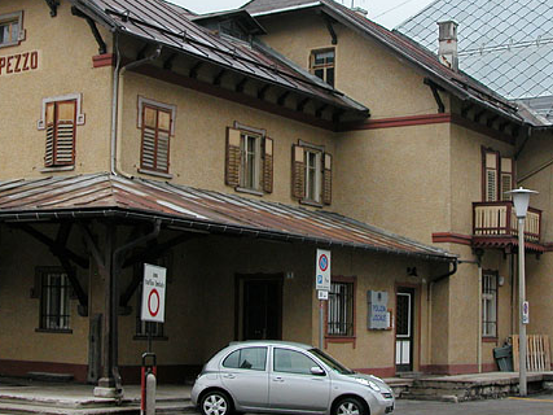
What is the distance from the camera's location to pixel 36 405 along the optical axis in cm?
1860

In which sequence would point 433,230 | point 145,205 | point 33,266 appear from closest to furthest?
1. point 145,205
2. point 33,266
3. point 433,230

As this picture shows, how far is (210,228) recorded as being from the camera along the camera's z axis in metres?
20.2

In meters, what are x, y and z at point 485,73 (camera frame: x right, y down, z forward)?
(7.03, -4.51, 35.83)

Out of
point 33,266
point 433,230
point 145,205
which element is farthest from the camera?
point 433,230

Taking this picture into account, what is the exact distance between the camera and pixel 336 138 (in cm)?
3072

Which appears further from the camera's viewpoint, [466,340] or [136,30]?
[466,340]

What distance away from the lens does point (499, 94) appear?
1363 inches

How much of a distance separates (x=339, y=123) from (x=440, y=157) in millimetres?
3286

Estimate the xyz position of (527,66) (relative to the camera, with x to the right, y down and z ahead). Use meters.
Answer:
(8.28, -4.63, 34.96)

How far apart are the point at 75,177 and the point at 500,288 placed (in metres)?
14.5

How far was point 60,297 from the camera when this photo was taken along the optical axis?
2355 cm

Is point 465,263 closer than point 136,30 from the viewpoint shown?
No

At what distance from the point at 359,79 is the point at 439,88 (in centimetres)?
258

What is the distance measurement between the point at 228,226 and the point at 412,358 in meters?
10.4

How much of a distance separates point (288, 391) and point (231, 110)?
9.97 metres

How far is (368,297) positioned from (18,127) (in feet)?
30.0

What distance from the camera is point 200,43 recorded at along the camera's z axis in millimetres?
25407

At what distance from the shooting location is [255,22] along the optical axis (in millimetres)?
32039

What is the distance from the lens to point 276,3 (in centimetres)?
3198

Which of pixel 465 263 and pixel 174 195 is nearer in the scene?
pixel 174 195

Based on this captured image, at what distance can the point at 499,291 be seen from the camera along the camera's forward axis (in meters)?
32.0

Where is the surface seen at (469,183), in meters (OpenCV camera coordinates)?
(5.46, -0.67, 30.20)
